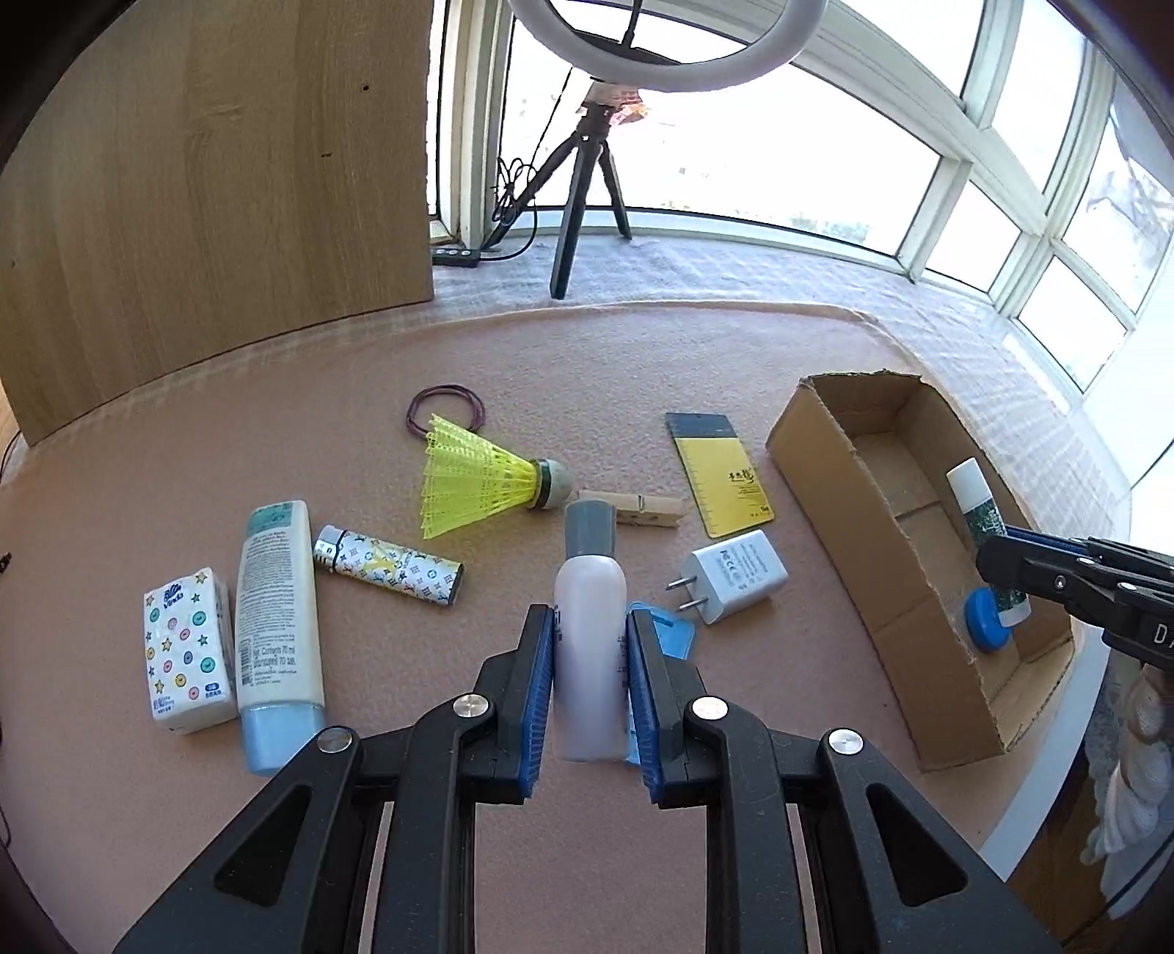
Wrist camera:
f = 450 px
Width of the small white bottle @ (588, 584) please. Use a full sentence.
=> The estimated width of the small white bottle @ (588, 584) is 1.7 cm.
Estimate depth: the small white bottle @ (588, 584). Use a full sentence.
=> Along the camera's viewing axis, the small white bottle @ (588, 584) is 11.5 cm out.
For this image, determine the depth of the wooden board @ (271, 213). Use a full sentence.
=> Relative to the camera, the wooden board @ (271, 213) sits at a depth of 24.1 cm.
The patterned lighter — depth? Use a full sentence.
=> The patterned lighter sits 20.6 cm from the camera.
